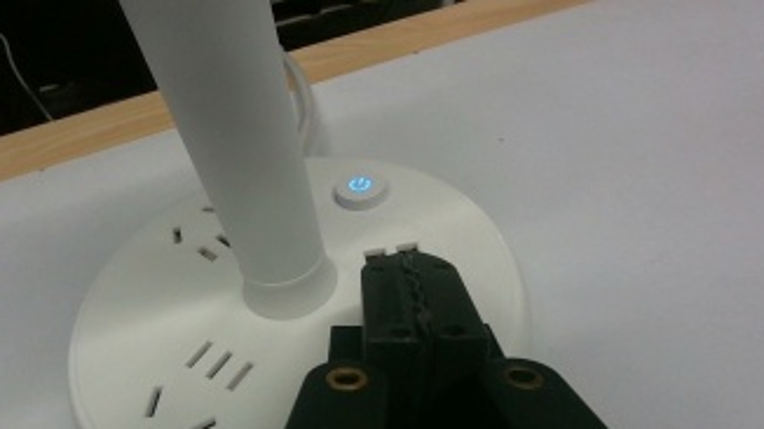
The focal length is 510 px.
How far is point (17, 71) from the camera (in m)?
1.422
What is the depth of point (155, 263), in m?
0.144
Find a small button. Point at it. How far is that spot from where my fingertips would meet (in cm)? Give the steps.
Where the fingertips would meet: at (399, 315), depth ≈ 11.4 cm
Small button: at (362, 188), depth ≈ 15.1 cm
Ahead = object depth − fingertip depth = 15.1 − 11.4 = 3.7 cm
Right of the fingertips ≈ -0.8 cm
Down from the fingertips ≈ -3.5 cm
Distance = √(ahead² + right² + down²) = √(3.7² + (-0.8)² + (-3.5)²) = 5.2 cm
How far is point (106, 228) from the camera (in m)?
0.208
